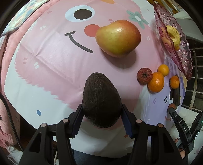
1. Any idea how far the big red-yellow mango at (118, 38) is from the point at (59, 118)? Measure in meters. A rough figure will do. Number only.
0.17
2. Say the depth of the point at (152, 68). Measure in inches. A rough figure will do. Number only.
6
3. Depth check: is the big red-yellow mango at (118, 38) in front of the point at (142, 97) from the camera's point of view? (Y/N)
Y
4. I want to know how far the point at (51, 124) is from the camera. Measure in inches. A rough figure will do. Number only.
5
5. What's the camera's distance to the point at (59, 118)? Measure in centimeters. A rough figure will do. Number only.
13
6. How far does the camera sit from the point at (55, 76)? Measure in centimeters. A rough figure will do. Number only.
12
